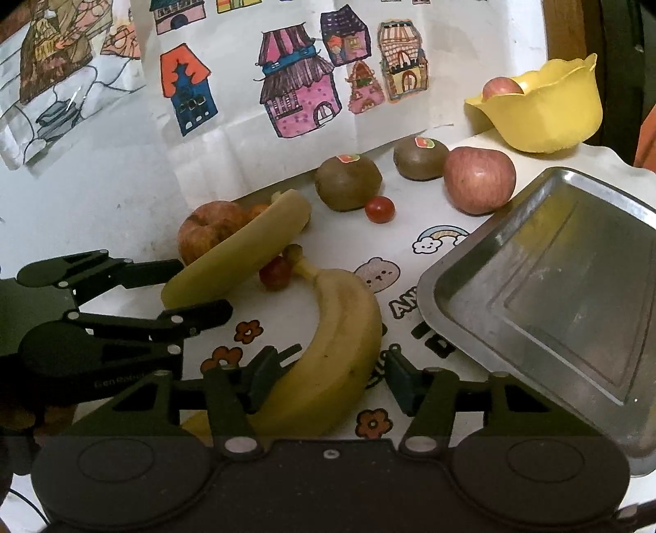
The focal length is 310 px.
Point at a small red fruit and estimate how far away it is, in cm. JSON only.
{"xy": [277, 273], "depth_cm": 22.2}
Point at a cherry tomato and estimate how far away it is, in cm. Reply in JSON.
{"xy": [379, 209], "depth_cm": 26.1}
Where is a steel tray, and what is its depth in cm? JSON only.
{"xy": [554, 287], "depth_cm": 17.8}
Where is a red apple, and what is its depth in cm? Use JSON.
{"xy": [480, 181], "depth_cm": 21.8}
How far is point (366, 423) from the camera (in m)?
0.147
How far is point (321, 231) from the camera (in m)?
0.277
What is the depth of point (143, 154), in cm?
20.9
